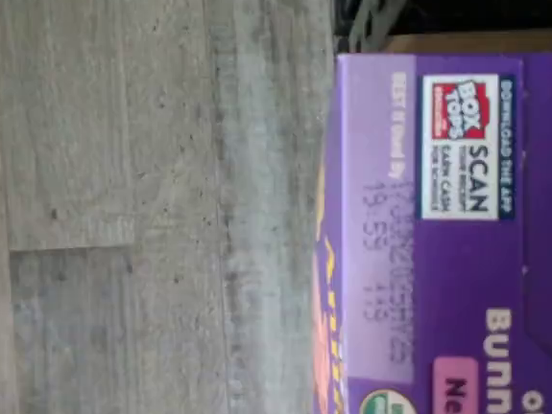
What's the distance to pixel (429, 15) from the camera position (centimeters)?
28 cm.

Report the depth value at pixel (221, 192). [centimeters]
About 40 cm from the camera.

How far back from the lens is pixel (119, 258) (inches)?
It's about 16 in away.

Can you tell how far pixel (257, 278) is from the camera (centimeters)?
About 39 cm.

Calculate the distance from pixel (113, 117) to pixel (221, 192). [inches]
Approximately 3 in.

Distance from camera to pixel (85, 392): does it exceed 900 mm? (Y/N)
N

